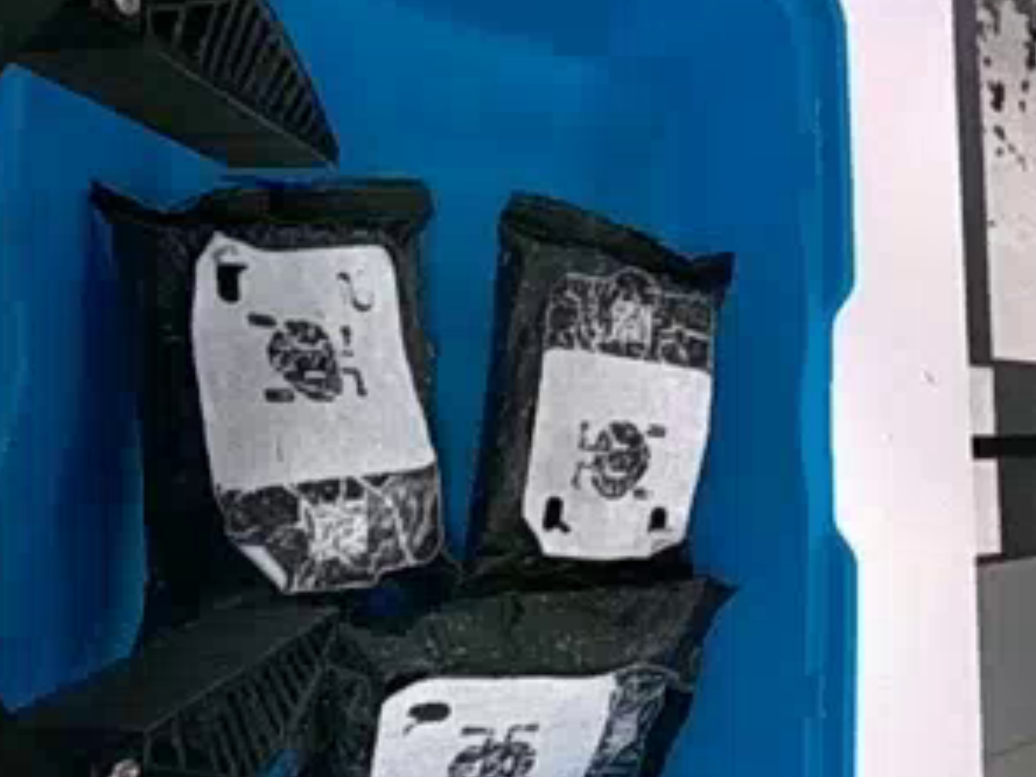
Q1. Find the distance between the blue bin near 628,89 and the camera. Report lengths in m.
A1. Maybe 0.294 m.

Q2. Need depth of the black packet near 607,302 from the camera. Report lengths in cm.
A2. Depth: 23.3 cm.

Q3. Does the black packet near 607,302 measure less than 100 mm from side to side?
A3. yes

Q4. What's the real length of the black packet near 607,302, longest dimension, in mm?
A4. 113 mm.

